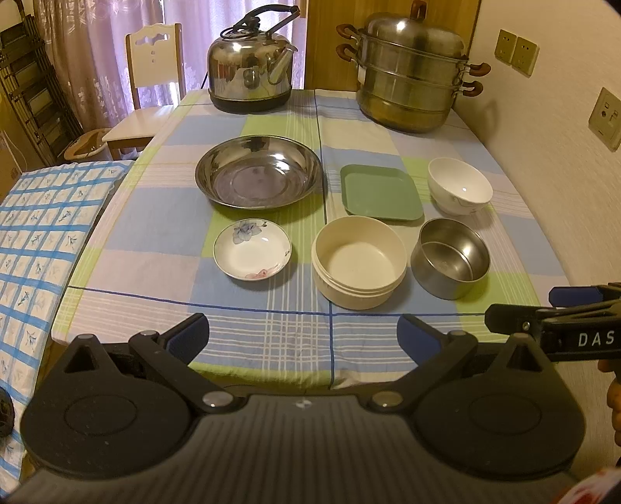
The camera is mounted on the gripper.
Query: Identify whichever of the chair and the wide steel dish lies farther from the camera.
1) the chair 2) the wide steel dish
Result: 1
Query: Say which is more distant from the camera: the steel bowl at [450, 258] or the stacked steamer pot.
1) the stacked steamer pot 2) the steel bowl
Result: 1
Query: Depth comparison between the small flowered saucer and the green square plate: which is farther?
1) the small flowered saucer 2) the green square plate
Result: 2
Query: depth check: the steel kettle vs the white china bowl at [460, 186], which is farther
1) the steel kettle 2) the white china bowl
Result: 1
